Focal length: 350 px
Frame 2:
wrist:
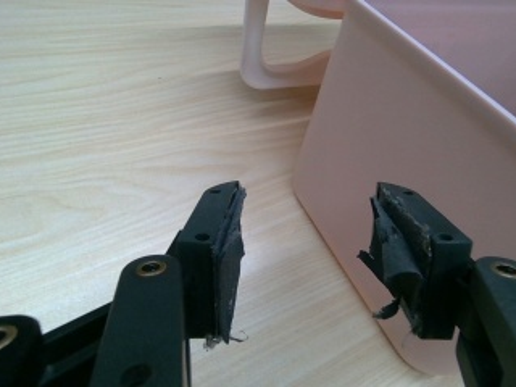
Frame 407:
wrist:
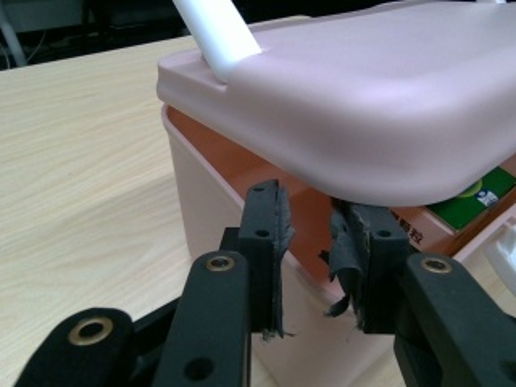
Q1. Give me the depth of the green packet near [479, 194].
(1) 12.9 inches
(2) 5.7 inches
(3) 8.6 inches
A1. (3)

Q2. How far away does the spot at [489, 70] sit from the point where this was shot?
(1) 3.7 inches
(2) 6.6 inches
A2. (1)

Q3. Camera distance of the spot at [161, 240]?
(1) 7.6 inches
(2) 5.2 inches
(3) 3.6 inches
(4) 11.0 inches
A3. (4)

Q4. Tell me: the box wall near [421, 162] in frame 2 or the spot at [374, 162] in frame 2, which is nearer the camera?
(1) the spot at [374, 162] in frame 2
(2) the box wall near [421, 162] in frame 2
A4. (2)

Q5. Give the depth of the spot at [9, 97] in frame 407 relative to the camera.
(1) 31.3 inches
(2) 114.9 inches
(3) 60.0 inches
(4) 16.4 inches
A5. (4)

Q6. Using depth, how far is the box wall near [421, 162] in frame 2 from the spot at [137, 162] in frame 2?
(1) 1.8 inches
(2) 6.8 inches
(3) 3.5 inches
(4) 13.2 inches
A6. (2)

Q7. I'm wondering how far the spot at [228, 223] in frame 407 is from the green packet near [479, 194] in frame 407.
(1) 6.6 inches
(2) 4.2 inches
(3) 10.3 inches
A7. (1)

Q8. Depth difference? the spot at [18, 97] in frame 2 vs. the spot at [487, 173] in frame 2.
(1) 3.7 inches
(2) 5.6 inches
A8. (2)

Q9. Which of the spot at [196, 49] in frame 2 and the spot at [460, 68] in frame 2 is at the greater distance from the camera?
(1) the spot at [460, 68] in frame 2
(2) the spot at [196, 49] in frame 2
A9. (2)

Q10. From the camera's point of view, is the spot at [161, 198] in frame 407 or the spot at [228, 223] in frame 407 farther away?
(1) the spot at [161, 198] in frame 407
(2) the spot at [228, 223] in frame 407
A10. (1)

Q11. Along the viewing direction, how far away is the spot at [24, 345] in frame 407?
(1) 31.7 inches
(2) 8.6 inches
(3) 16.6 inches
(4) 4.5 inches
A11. (2)

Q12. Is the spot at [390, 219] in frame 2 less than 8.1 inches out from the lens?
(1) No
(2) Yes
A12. (2)

